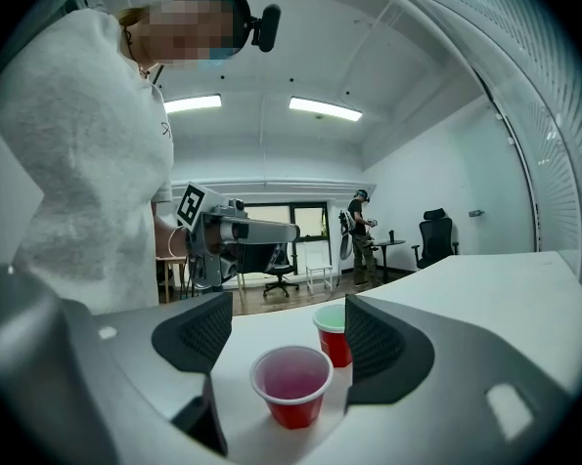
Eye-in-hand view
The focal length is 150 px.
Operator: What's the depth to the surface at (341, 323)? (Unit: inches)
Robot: I'd say 8.1 in.
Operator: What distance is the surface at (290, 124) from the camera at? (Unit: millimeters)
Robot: Estimated at 2792 mm.
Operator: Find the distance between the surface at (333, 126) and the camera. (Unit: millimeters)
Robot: Maybe 2919 mm.
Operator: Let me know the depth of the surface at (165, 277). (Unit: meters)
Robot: Looks like 1.967 m.
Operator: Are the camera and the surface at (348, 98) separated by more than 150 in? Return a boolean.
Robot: false
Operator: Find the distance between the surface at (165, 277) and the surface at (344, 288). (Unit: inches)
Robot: About 122.2 in, straight-line.
